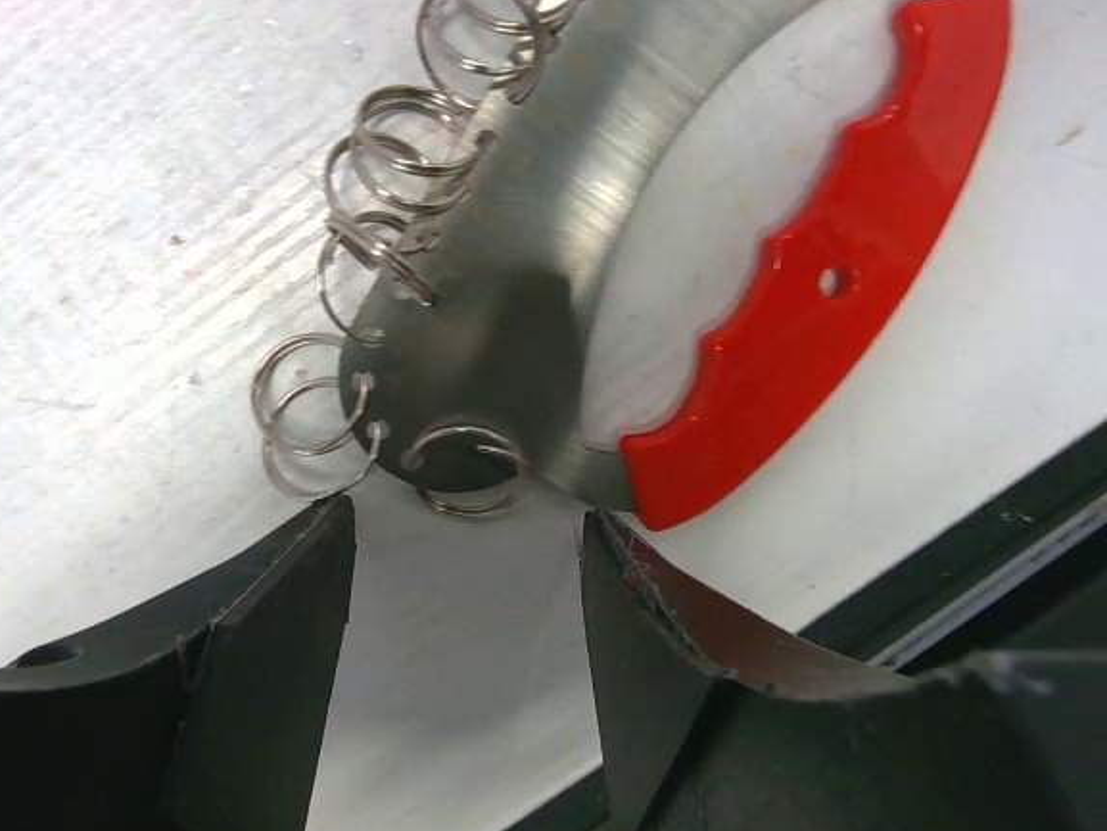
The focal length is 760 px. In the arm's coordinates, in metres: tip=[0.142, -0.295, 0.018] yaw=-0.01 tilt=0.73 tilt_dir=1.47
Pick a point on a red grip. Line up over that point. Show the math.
Red grip: pixel (835, 273)
Going straight down, the gripper lands at: (463, 511)
Error right in the image: about 0.073 m
Error up in the image: about 0.048 m
Image right, in the arm's axes = (cos(yaw), sin(yaw)) = (cos(-0.01), sin(-0.01)) = (1.000, -0.010)
Image up, in the arm's axes = (-sin(yaw), cos(yaw)) = (0.010, 1.000)
Move = error right * image right + error up * image up = 0.073 * (1.000, -0.010) + 0.048 * (0.010, 1.000) = (0.073, 0.047) m
Goal = tip + move = (0.142, -0.295) + (0.073, 0.047) = (0.215, -0.248) m
Length of the move = sqrt(0.073^2 + 0.047^2) = 0.087 m
Already lined up (within 0.02 m)? 0.087 >= 0.02, so no
